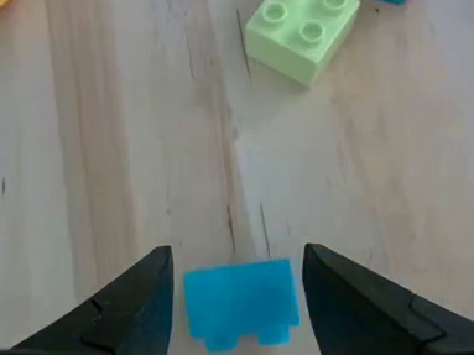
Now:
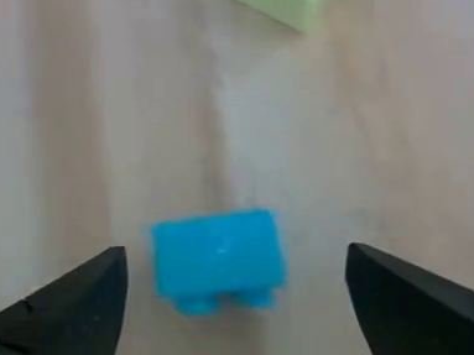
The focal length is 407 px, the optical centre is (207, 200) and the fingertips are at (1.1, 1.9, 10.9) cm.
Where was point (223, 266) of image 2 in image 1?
[247, 309]
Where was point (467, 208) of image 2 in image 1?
[457, 250]
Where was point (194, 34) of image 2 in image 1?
[211, 88]
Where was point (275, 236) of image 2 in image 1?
[292, 285]
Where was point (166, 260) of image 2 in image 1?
[195, 305]
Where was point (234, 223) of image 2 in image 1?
[255, 271]
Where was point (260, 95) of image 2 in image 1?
[272, 147]
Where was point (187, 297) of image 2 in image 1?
[216, 337]
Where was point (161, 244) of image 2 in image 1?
[190, 290]
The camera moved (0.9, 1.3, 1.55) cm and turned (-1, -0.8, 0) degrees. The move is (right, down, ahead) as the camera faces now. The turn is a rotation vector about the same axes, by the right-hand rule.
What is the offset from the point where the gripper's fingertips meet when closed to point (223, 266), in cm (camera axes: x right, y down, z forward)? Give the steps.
Same point in image 1: (247, 309)
Lens distortion: small
With the camera's turn undone = (247, 309) rotated by (1, 0.8, 0) degrees = (253, 302)
Disparity in y = 302 - 266 = 36 px
Pixels from centre = 302 - 200 = 102 px
Depth = (focal length · move down - pixels from centre · move ahead) / disparity = (407 · 1.3 - 102 · 1.55) / 36 = (529.1 - 158.1) / 36 = 371 / 36 = 10.3 cm
Right of the camera = (x - centre x) · depth / focal length = (223 - 207) · 10.3 / 407 = 0.4 cm
Down from the camera = (y - centre y) · depth / focal length = (266 - 200) · 10.3 / 407 = 1.7 cm
Offset = (right, down, depth) - fingertips = (0.4, 1.7, 10.3) - (1.1, 1.9, 10.9) = (-0.7, -0.2, -0.6) cm
Would the fingertips close on that exact spot? yes
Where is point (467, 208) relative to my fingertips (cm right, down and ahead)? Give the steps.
Same point in image 1: (457, 250)
Lens distortion: small
With the camera's turn undone = (457, 250) rotated by (1, 0.8, 0) degrees = (464, 243)
Disparity in y = 243 - 208 = 35 px
Pixels from centre = 243 - 200 = 43 px
Depth = (focal length · move down - pixels from centre · move ahead) / disparity = (407 · 1.3 - 43 · 1.55) / 35 = (529.1 - 66.65) / 35 = 462.45 / 35 = 13.2 cm
Right of the camera = (x - centre x) · depth / focal length = (467 - 207) · 13.2 / 407 = 8.4 cm
Down from the camera = (y - centre y) · depth / focal length = (208 - 200) · 13.2 / 407 = 0.3 cm
Offset = (right, down, depth) - fingertips = (8.4, 0.3, 13.2) - (1.1, 1.9, 10.9) = (7.3, -1.6, 2.3) cm
Would the fingertips close on that exact spot? no
